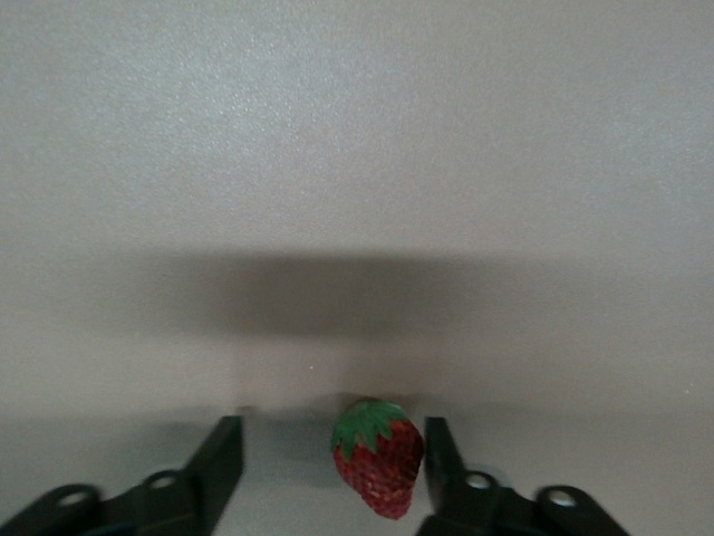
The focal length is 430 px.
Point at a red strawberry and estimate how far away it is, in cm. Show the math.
Location: (377, 447)
Endpoints: (343, 413), (413, 487)
Size in the image = √((413 - 343)² + (487 - 413)²) = 102 px
Physical size ≈ 3.3 cm
Depth = focal length · physical size / size in the image = 430 · 3.3 / 102 = 13.9 cm
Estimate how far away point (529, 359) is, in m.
0.168
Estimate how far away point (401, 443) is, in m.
0.139
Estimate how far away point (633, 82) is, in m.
0.154
